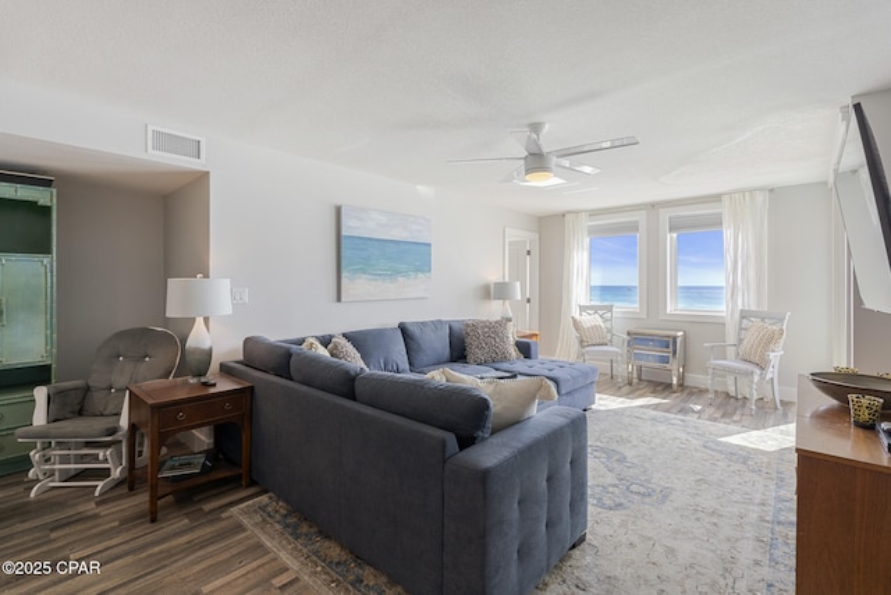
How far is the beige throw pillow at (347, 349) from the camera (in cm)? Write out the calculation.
Endpoints: (327, 351), (366, 366)
Real size ≈ 33.9 cm
Size in pixels = √((366 − 327)² + (366 − 351)²) = 42 px
Focal length ≈ 410 px
Depth = focal length × real size ÷ size in pixels = 410 × 33.9 ÷ 42 = 330.9 cm
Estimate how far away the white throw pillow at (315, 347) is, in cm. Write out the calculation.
Endpoints: (300, 345), (330, 354)
Real size ≈ 23.5 cm
Size in pixels = √((330 − 300)² + (354 − 345)²) = 31 px
Depth = focal length × real size ÷ size in pixels = 410 × 23.5 ÷ 31 = 310.8 cm
